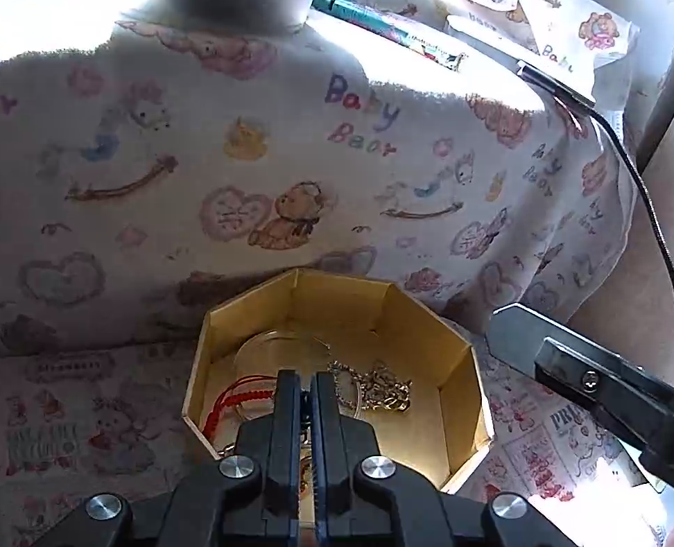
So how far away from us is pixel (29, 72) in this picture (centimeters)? 8.4 cm.
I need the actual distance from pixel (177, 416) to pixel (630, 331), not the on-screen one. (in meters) Somewhere around 0.316 m.
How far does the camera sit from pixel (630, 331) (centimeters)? 27.2 cm, roughly.
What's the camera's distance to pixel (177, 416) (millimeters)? I'd say 170 mm.
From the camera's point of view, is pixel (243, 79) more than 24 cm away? no
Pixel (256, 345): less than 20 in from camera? yes
